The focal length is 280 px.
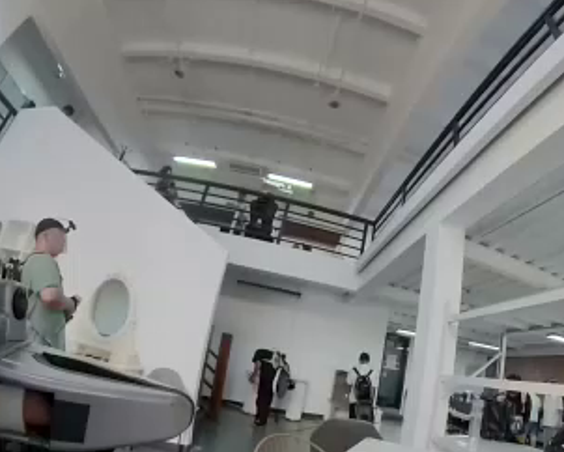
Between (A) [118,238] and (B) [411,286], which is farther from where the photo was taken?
(B) [411,286]

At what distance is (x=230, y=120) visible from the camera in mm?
6286

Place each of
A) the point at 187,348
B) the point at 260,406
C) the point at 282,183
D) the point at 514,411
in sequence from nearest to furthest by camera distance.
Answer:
the point at 514,411 → the point at 187,348 → the point at 260,406 → the point at 282,183

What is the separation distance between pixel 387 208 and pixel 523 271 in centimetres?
220.8

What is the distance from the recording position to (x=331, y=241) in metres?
4.671

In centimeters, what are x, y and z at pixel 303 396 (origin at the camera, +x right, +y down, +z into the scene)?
(25.8, 278.1, 407.9)

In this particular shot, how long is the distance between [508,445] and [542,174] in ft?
5.461

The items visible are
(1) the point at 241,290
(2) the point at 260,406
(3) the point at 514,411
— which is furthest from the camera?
(1) the point at 241,290

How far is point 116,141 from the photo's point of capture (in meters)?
6.153

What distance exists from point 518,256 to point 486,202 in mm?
1428

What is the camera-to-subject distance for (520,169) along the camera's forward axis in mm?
1273

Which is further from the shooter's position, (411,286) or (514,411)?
(411,286)

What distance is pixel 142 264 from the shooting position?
273.5cm

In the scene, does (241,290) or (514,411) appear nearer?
(514,411)

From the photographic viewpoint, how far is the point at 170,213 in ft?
9.637

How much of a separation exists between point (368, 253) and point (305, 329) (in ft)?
6.205

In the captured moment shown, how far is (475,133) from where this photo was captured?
1.643 m

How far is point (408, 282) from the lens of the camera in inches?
156.45

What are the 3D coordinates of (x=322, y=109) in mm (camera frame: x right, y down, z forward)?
(684, -2226, 5454)

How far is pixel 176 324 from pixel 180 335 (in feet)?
0.367

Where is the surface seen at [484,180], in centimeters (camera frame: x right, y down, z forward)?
(121.9, -36.2, 152.3)

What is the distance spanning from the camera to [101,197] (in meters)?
2.787

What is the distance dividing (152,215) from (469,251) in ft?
10.368
